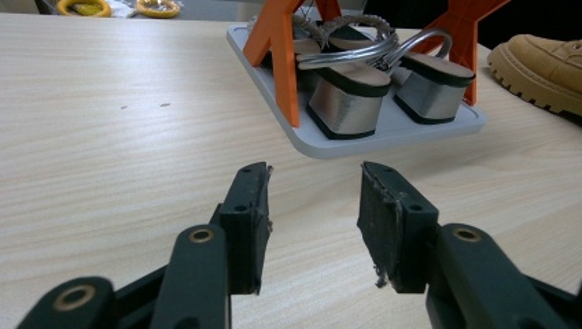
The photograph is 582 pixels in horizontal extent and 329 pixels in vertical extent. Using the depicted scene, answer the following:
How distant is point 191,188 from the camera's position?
0.203 m

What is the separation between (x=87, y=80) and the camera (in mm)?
269

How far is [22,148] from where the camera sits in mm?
199

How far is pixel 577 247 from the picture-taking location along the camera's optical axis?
9.18 inches

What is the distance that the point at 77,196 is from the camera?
0.595 ft

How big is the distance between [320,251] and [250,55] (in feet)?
0.743

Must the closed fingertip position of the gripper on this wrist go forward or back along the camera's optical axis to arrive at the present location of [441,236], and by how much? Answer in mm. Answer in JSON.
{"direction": "back", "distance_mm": 46}

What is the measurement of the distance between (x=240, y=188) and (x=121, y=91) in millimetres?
240

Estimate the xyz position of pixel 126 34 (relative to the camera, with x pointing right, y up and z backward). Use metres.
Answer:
(-0.193, 0.153, -0.348)

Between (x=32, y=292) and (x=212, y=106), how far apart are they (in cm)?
18.5

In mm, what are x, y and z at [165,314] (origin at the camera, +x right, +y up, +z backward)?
(-20, -24, -48)

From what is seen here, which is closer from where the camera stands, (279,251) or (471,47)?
(279,251)

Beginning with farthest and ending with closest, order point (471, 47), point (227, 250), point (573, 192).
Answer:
1. point (471, 47)
2. point (573, 192)
3. point (227, 250)

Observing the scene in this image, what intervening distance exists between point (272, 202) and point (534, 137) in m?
0.341

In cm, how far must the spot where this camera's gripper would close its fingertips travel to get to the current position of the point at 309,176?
12.0

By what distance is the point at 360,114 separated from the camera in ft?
0.790

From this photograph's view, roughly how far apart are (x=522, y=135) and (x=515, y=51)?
0.527 ft

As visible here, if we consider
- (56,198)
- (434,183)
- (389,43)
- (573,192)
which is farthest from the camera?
(573,192)

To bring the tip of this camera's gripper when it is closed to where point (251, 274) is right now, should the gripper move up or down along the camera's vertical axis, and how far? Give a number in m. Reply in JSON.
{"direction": "down", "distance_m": 0.020}

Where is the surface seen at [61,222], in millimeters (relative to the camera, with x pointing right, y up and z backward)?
(-130, -33, -167)

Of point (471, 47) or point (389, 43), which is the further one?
point (471, 47)

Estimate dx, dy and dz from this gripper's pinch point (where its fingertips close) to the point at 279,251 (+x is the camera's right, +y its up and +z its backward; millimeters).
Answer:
(-17, -45, -67)

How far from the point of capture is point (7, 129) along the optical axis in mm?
209

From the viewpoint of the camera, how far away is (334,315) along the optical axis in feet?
0.523

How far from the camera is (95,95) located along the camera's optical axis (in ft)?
0.840

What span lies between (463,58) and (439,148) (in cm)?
13.2

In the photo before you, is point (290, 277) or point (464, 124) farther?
point (464, 124)
